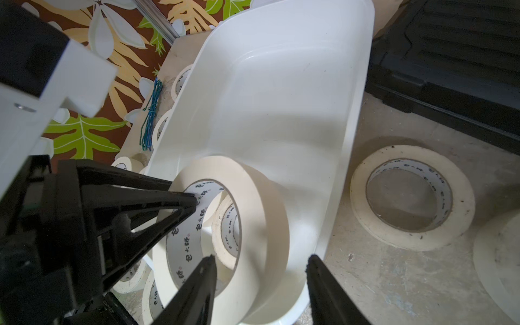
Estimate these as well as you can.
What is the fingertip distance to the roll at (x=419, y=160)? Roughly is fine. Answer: ~23 cm
